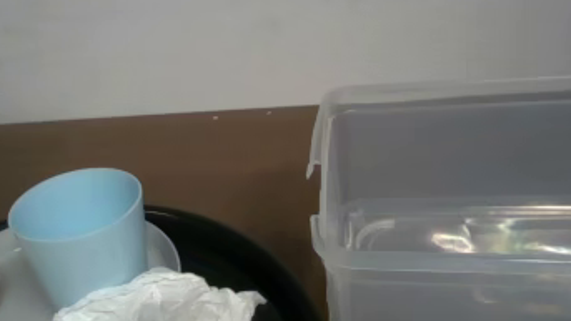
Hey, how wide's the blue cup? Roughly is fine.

roughly 70 mm

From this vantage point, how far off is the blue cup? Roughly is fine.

roughly 345 mm

